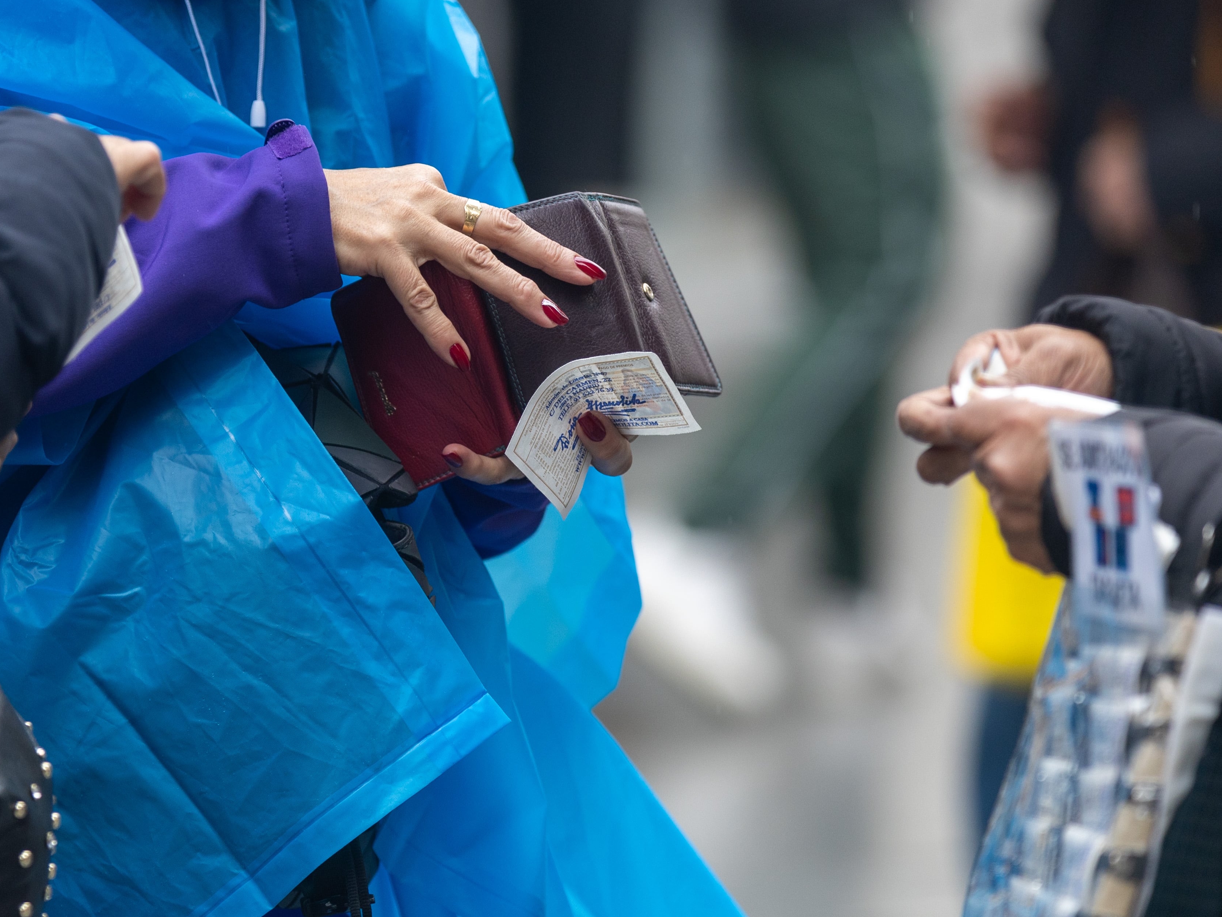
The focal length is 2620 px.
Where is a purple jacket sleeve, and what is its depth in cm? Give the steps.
Pixel: (212, 257)
Endpoints: (39, 414), (318, 158)
Size in pixels = sqrt((318 - 39)**2 + (414 - 158)**2) = 379 px
Real size ~ 18.9 cm
Depth = focal length * real size / size in pixels = 2620 * 18.9 / 379 = 130.7 cm
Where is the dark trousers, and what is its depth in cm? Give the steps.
Pixel: (852, 262)
Endpoints: (828, 570), (881, 12)
Size in pixels = sqrt((881 - 828)**2 + (570 - 12)**2) = 561 px
Real size ~ 77.9 cm
Depth = focal length * real size / size in pixels = 2620 * 77.9 / 561 = 363.8 cm
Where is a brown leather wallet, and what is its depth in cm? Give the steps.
Pixel: (511, 339)
Endpoints: (360, 397), (671, 275)
Size in pixels = sqrt((671 - 360)**2 + (397 - 275)**2) = 334 px
Real size ~ 17.1 cm
Depth = focal length * real size / size in pixels = 2620 * 17.1 / 334 = 134.1 cm
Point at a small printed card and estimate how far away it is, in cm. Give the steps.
Pixel: (1110, 520)
Endpoints: (1089, 421), (1133, 628)
Size in pixels = sqrt((1133 - 1089)**2 + (628 - 421)**2) = 212 px
Real size ~ 9.8 cm
Depth = focal length * real size / size in pixels = 2620 * 9.8 / 212 = 121.1 cm
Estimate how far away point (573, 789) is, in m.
1.533
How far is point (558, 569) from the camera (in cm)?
160.2
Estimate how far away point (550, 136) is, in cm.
408.4
